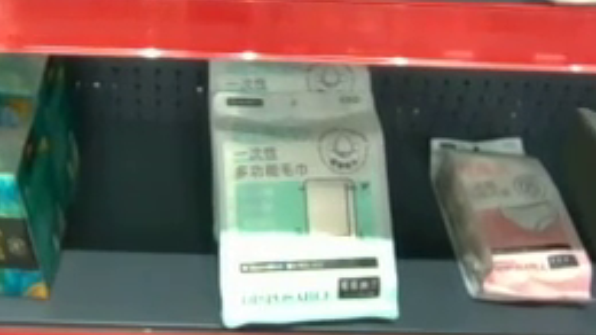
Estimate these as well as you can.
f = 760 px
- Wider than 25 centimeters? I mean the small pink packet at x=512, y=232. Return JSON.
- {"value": false}
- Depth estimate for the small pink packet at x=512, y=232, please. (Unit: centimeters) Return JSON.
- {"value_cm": 76.2}
